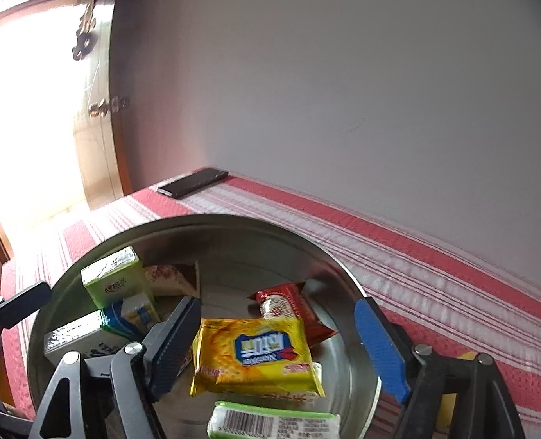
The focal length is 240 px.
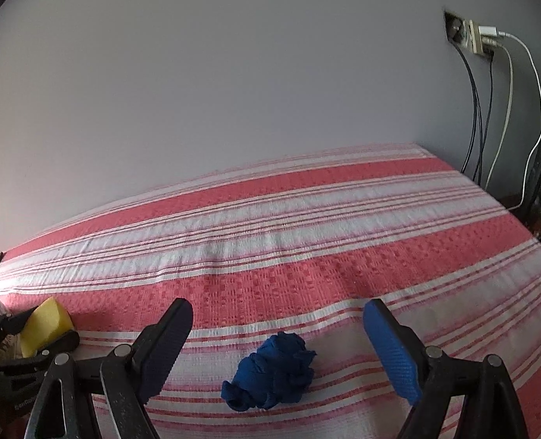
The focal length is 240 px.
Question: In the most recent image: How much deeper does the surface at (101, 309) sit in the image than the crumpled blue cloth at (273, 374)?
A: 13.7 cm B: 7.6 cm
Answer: B

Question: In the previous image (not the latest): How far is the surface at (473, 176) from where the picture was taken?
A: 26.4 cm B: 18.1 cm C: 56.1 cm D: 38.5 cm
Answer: A

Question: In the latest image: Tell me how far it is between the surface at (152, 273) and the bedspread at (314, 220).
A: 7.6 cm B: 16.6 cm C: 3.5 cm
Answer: B

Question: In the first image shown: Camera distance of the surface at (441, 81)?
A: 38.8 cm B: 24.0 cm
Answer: B

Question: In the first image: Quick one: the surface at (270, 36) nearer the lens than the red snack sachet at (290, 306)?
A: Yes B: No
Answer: B

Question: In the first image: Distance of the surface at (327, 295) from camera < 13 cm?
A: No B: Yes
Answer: A

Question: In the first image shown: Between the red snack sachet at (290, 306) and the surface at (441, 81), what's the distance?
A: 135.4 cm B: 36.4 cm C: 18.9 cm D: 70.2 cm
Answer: B

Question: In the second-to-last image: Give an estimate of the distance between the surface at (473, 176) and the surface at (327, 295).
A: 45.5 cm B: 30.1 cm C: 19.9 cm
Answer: B

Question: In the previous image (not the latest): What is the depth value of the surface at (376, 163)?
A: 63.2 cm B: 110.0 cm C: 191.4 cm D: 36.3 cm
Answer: D

